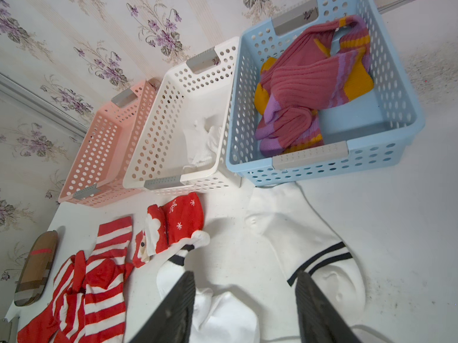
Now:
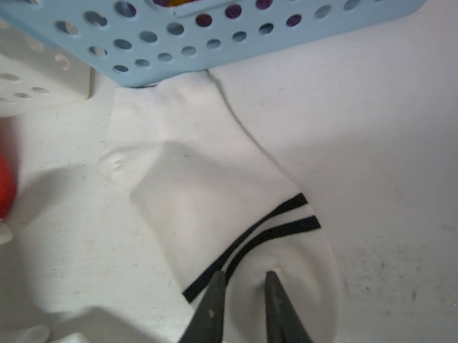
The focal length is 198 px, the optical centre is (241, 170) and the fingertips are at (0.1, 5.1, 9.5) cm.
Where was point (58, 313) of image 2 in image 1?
[217, 285]
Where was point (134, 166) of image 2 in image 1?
[261, 222]
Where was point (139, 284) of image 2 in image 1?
[256, 277]
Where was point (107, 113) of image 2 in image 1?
[247, 196]
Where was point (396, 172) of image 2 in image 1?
[388, 240]
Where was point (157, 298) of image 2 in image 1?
[263, 285]
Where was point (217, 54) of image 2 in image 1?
[299, 177]
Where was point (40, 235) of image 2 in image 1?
[212, 247]
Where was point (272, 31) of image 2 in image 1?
[323, 171]
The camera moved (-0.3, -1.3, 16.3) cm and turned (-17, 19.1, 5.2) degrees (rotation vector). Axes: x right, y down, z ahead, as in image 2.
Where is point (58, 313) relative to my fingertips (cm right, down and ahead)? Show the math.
Same point in image 1: (217, 285)
Lens distortion: small
Corrected for the turn = (217, 285) rotated by (17, -19.1, -5.2) degrees = (160, 227)
Shift in x = 160 - 58 = 102 px
Pixels from centre = 160 - 241 = -81 px
Depth = (focal length × move right - pixels from centre × move ahead) / shift = (198 × (-0.3) - (-81) × 16.3) / 102 = (-59.4 - (-1320.3)) / 102 = 1260.9 / 102 = 12.4 cm
Right of the camera ≈ -11.5 cm
Down from the camera ≈ 8.4 cm
From the fingertips = (right, down, depth) - fingertips = (-11.5, 8.4, 12.4) - (0.1, 5.1, 9.5) = (-11.6, 3.3, 2.9) cm
Between the fingers? no
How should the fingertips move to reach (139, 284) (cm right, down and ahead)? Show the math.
Same point in image 1: (256, 277)
Lens distortion: small
Corrected for the turn = (256, 277) rotated by (17, -19.1, -5.2) degrees = (197, 212)
Shift in y = 212 - 284 = -72 px
Pixels from centre = 212 - 170 = 42 px
Depth = (focal length × move down - pixels from centre × move ahead) / shift = (198 × (-1.3) - 42 × 16.3) / (-72) = (-257.4 - 684.6) / (-72) = -942 / (-72) = 13.1 cm
Right of the camera ≈ -6.7 cm
Down from the camera ≈ 7.1 cm
From the fingertips = (right, down, depth) - fingertips = (-6.7, 7.1, 13.1) - (0.1, 5.1, 9.5) = (-6.8, 2.0, 3.6) cm
Between the fingers? no
